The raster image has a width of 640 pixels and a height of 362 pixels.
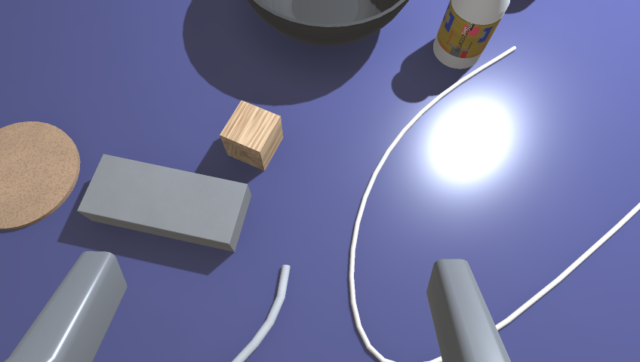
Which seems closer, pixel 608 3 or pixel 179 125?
pixel 179 125

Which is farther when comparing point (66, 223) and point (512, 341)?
point (66, 223)

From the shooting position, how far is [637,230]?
0.335 meters

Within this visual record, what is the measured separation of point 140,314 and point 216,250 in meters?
0.068

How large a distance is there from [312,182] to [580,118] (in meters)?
0.242

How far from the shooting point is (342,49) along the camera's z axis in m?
0.397

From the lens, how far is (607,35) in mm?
410

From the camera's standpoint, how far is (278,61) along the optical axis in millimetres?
390

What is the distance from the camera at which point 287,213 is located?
0.334 meters

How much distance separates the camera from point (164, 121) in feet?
1.194

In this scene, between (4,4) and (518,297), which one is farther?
(4,4)

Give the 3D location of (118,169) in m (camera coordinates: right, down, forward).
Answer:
(-0.150, -0.009, 0.319)

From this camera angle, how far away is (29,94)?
1.218ft

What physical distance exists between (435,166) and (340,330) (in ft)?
0.497

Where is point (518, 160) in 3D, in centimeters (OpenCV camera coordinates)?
(16.5, -1.7, 35.6)

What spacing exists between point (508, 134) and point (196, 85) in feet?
0.898

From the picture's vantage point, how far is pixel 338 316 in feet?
1.001

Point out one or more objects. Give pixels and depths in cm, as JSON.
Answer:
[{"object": "coaster", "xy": [35, 172], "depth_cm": 33.9}, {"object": "bottle", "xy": [467, 31], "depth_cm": 34.9}, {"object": "block", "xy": [167, 202], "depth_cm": 31.0}]
